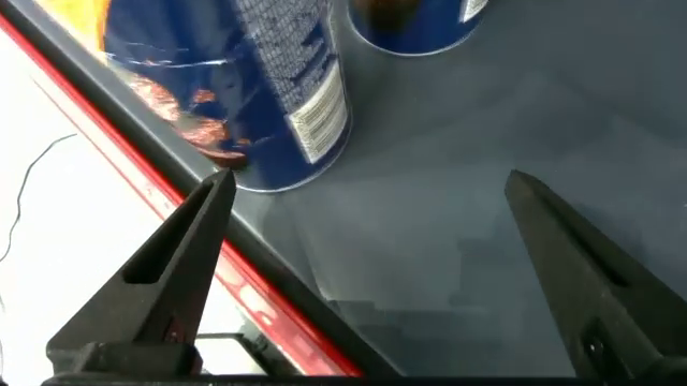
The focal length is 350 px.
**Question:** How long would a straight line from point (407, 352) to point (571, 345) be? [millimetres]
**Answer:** approximately 51 mm

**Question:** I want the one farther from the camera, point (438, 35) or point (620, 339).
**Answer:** point (438, 35)

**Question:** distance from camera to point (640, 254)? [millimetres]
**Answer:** approximately 125 mm

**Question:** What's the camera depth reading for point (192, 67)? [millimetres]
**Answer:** approximately 80 mm

